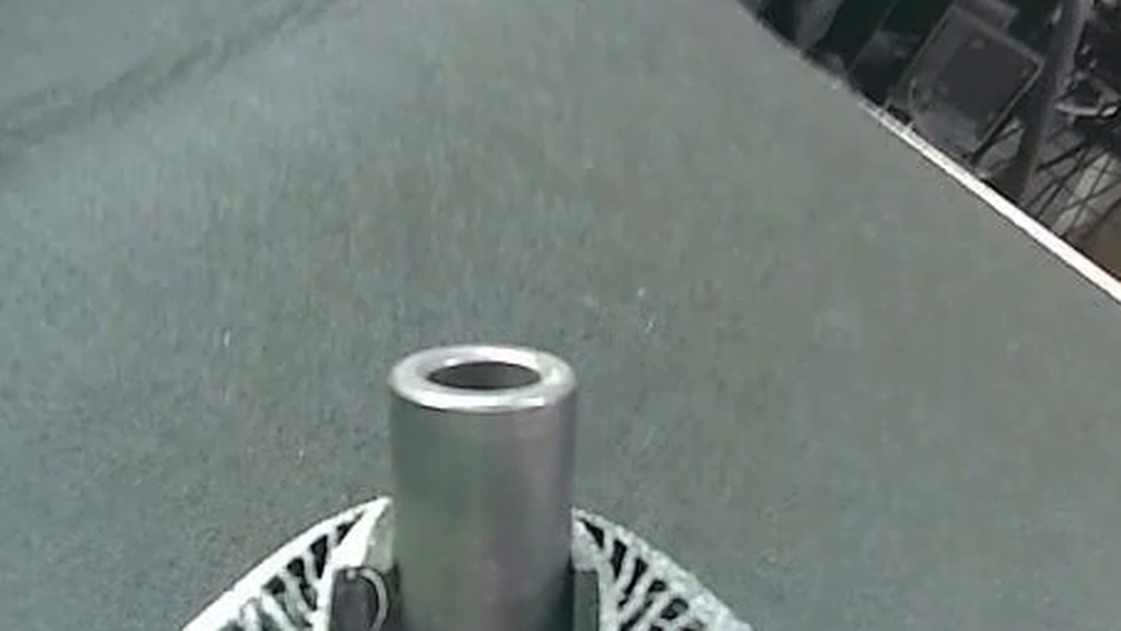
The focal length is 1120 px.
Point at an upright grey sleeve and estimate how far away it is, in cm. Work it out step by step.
Position in the image: (481, 441)
Edge pixels: (397, 534), (570, 534)
Size in pixels = 570 - 397 = 173 px
Actual size ~ 1.9 cm
Depth = focal length * actual size / size in pixels = 1120 * 1.9 / 173 = 12.3 cm
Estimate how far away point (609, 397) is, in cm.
30.4
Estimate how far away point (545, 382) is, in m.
0.120
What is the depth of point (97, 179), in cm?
29.4
